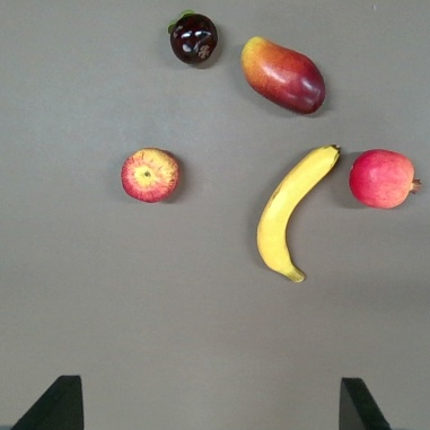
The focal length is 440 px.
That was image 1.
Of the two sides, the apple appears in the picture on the left.
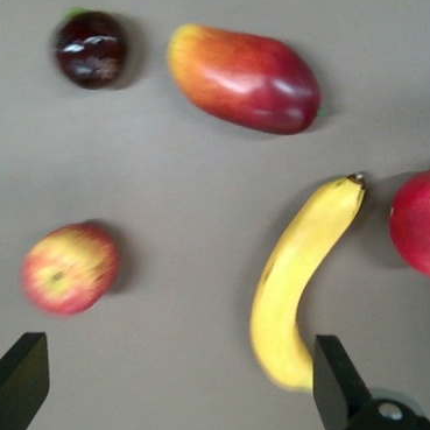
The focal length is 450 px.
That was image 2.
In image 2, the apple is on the left.
